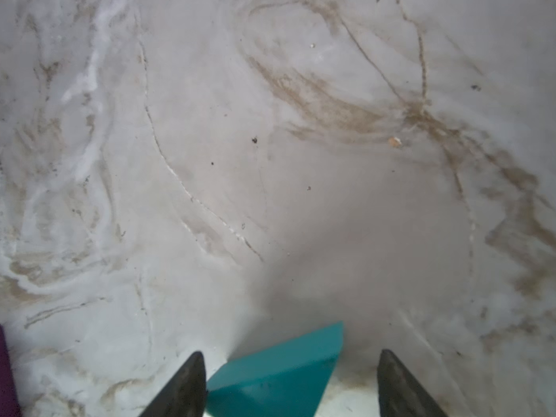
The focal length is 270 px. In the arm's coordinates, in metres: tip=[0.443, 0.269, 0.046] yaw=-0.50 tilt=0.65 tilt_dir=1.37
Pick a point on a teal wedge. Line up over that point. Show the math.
Teal wedge: at (276, 389)
Where the gripper would land: (294, 366)
Error right in the picture ≈ -0.005 m
Error up in the picture ≈ -0.004 m
Picture right, in the arm's axes = (cos(yaw), sin(yaw)) = (cos(-0.50), sin(-0.50)) = (0.878, -0.479)
Picture up, in the arm's axes = (-sin(yaw), cos(yaw)) = (0.479, 0.878)
Move = error right · picture right + error up · picture up = -0.005 · (0.878, -0.479) + (-0.004) · (0.479, 0.878) = (-0.006, -0.001) m
Goal = tip + move = (0.443, 0.269) + (-0.006, -0.001) = (0.437, 0.268) m
Length of the move = √((-0.006)² + (-0.001)²) = 0.006 m
Lined up already (within 0.02 m)? 0.006 < 0.02, so yes
